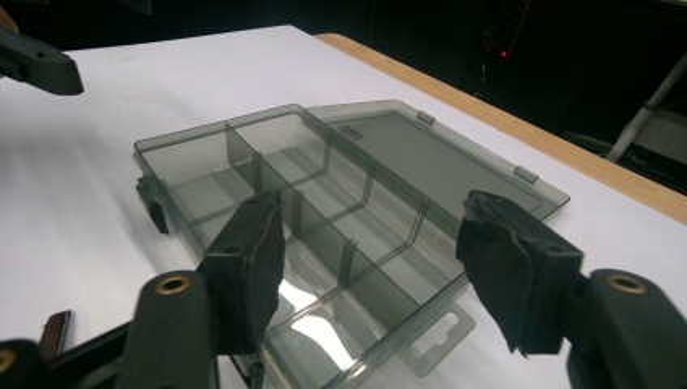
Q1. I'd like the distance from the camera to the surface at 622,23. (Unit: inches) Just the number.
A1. 50.0

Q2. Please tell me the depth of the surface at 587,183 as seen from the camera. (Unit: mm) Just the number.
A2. 328

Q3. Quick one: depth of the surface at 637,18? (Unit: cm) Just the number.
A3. 125.0

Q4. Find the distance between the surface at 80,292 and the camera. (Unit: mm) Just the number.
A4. 191

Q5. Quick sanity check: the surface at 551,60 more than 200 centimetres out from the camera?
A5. No

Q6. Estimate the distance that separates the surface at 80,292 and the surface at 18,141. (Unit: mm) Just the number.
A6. 178

